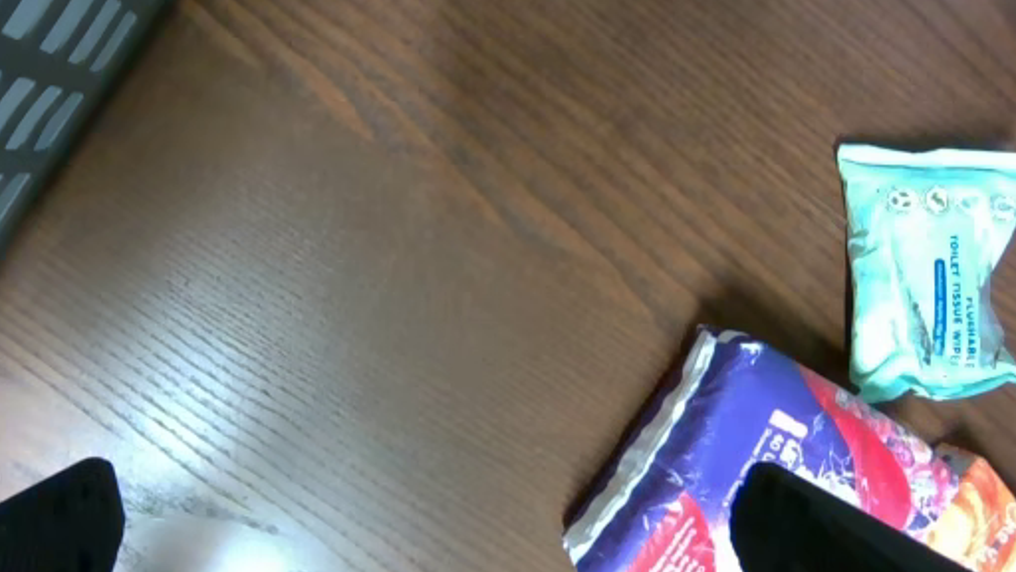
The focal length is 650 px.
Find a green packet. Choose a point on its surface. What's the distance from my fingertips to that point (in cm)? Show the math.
Where the fingertips would meet: pixel (417, 498), depth ≈ 9.5 cm
Green packet: pixel (937, 201), depth ≈ 29.2 cm
Ahead = object depth − fingertip depth = 29.2 − 9.5 = 19.7 cm
Right of the fingertips ≈ 23.6 cm
Down from the fingertips ≈ -6.5 cm
Distance = √(ahead² + right² + down²) = √(19.7² + 23.6² + (-6.5)²) = 31.4 cm
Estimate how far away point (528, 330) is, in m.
0.313
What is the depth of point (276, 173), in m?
0.298
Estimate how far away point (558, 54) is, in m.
0.302
